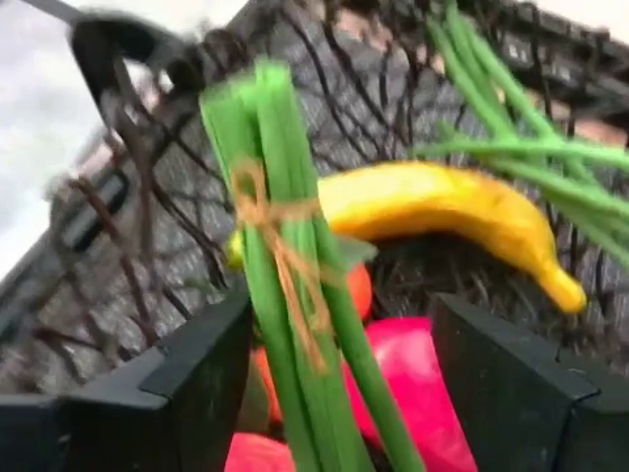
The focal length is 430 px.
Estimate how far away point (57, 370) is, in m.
0.206
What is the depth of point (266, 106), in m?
0.090
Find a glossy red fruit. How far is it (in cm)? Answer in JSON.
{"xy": [397, 334], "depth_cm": 17.0}
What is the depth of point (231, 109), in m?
0.091
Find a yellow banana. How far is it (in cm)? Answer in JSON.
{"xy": [404, 197], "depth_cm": 20.8}
